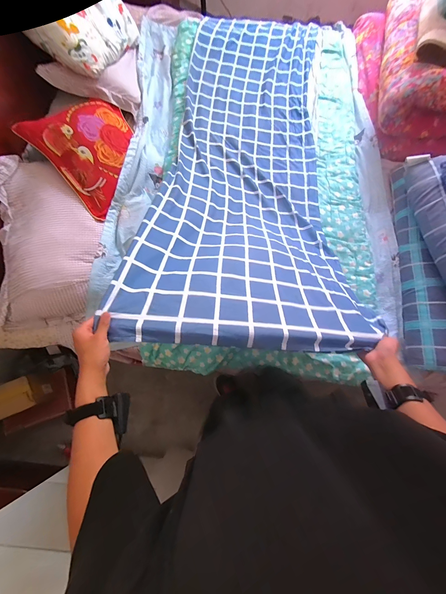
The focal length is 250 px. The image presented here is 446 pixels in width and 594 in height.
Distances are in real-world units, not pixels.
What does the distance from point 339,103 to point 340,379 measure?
1294mm

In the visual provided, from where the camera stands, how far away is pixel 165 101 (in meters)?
1.193

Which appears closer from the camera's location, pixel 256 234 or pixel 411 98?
pixel 256 234

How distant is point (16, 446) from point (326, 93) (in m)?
2.188

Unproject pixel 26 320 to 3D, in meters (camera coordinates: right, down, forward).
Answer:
(-0.708, 0.083, 0.884)

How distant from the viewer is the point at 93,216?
0.948 metres

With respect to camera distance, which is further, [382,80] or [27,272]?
[382,80]

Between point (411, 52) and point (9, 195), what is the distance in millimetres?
1678

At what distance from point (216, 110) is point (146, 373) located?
1325mm

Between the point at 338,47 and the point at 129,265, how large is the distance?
1.597 metres

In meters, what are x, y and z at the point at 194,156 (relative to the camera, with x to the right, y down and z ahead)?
(-0.117, -0.579, 1.009)

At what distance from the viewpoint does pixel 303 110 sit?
3.870ft

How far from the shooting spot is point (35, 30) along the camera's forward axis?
2.883 feet

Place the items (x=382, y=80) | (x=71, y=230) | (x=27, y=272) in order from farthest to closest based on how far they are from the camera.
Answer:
(x=382, y=80)
(x=71, y=230)
(x=27, y=272)

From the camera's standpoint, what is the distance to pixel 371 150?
1132 mm

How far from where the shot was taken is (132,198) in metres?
1.024

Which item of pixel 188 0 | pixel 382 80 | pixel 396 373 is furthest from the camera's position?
pixel 188 0

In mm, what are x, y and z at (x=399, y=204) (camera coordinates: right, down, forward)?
(742, -387, 1032)

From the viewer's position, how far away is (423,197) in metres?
0.913

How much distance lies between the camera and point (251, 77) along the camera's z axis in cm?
123.7

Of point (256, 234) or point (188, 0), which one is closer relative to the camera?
point (256, 234)

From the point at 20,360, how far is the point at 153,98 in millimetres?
1403

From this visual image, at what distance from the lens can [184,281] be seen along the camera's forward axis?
600 mm
